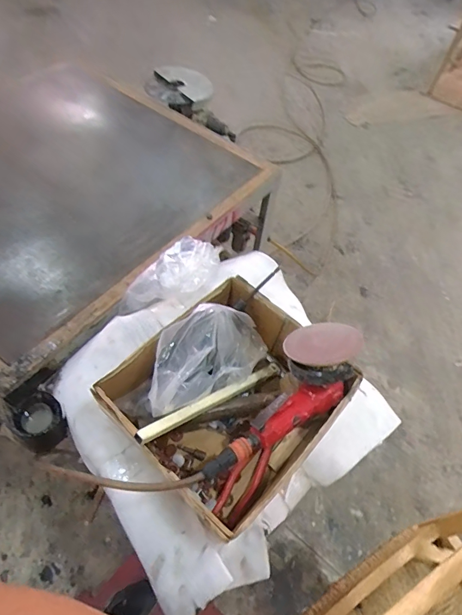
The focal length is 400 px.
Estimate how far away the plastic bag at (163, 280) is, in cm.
84.3
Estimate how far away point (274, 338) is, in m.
0.584
